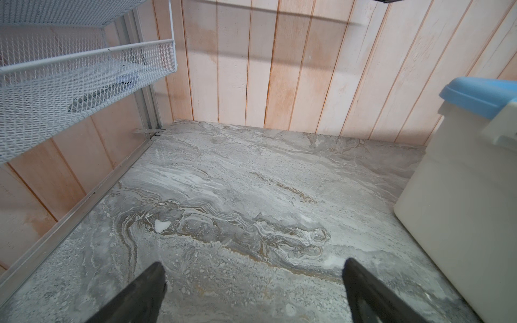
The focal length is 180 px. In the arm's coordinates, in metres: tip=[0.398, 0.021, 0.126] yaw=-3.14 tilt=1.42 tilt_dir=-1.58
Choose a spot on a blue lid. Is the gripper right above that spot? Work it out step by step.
Blue lid: at (467, 98)
Spot straight below the gripper: below the picture
Offset right in the picture ~ 0.211 m
Offset up in the picture ~ 0.134 m
Picture right, in the arm's axes = (cos(yaw), sin(yaw)) = (cos(-3.14), sin(-3.14)) = (-1.000, -0.002)
Picture up, in the arm's axes = (-sin(yaw), cos(yaw)) = (0.002, -1.000)
Move = offset right * picture right + offset up * picture up = 0.211 * (-1.000, -0.002) + 0.134 * (0.002, -1.000) = (-0.211, -0.134) m
Target = tip + move = (0.398, 0.021) + (-0.211, -0.134) = (0.187, -0.113) m
Distance to move = sqrt((-0.211)**2 + (-0.134)**2) = 0.250 m
Lined up (within 0.02 m)? 0.250 >= 0.02, so no
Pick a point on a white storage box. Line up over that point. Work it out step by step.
White storage box: at (456, 204)
Spot straight below the gripper: below the picture
Offset right in the picture ~ 0.237 m
Offset up in the picture ~ 0.095 m
Picture right, in the arm's axes = (cos(yaw), sin(yaw)) = (cos(-3.14), sin(-3.14)) = (-1.000, -0.002)
Picture up, in the arm's axes = (-sin(yaw), cos(yaw)) = (0.002, -1.000)
Move = offset right * picture right + offset up * picture up = 0.237 * (-1.000, -0.002) + 0.095 * (0.002, -1.000) = (-0.237, -0.095) m
Target = tip + move = (0.398, 0.021) + (-0.237, -0.095) = (0.161, -0.074) m
Distance to move = sqrt((-0.237)**2 + (-0.095)**2) = 0.255 m
Already lined up (within 0.02 m)? 0.255 >= 0.02, so no
